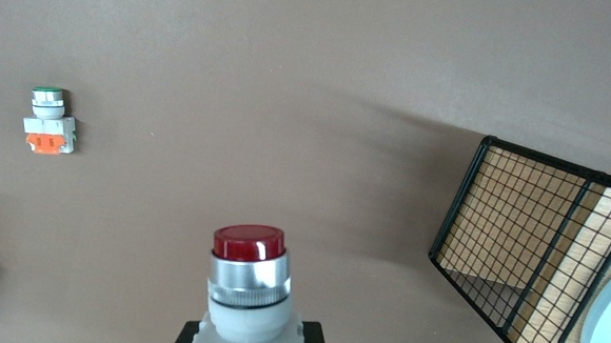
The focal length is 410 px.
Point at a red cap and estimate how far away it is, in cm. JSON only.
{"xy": [242, 242], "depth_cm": 12.7}
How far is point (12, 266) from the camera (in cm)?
47.2
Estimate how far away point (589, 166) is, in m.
0.462
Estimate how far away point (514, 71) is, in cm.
42.3
